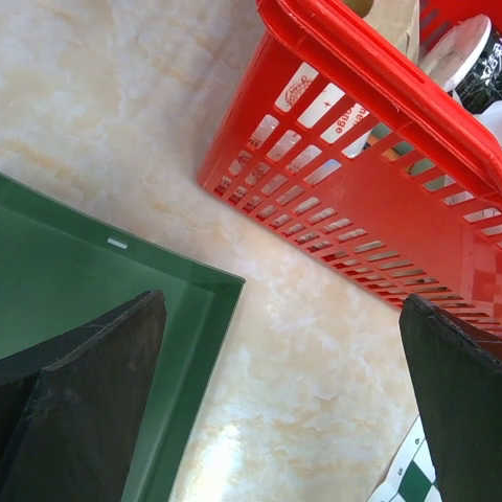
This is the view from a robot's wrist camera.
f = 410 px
Question: How far should the end effector advance along its axis to be level with the green tray located at 31,269?
[A] 7 cm [B] 10 cm
Answer: B

Question: What's the horizontal offset of the green tray located at 31,269 from the tool tip in this view?
[A] 18 cm left [B] 18 cm right
Answer: A

Question: Would the gripper have to move left or right to meet the red plastic basket located at 494,256?
[A] left [B] right
Answer: B

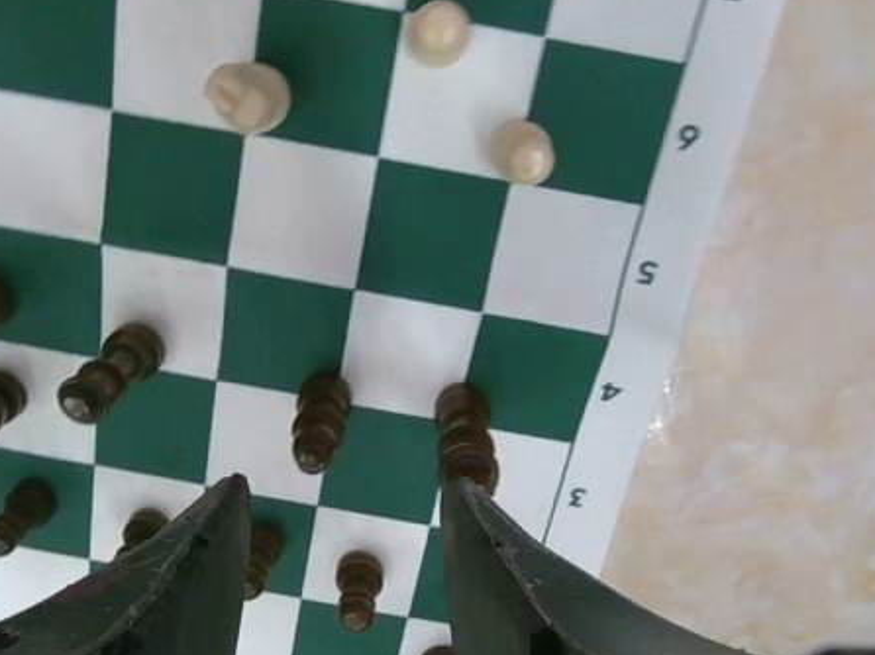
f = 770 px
Question: How far should the end effector advance along its axis to be level with the board located at 18,126?
[A] 7 cm [B] 11 cm [C] 3 cm [D] 5 cm
Answer: B

Question: What's the horizontal offset of the board located at 18,126 from the tool tip in this view?
[A] 9 cm left [B] 9 cm right
Answer: A

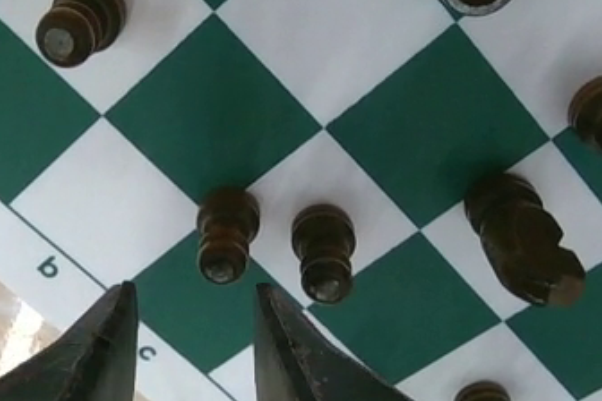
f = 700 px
Question: How far should the end effector advance along its axis to be level with the board located at 282,63?
[A] 3 cm [B] 5 cm
Answer: B

Question: What's the horizontal offset of the board located at 282,63 from the tool tip in this view? [centimetres]
Answer: 2 cm right

